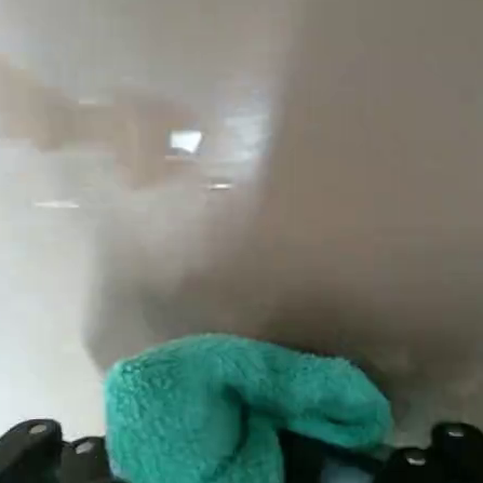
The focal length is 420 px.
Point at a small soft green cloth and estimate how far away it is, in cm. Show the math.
Position in the image: (198, 405)
Edges: (107, 426), (389, 426)
Size in the image = 389 - 107 = 282 px
Real size ≈ 7.4 cm
Distance = focal length · real size / size in the image = 420 · 7.4 / 282 = 11.0 cm
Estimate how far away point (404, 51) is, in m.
0.087
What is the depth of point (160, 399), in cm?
9.8
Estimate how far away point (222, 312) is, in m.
0.131
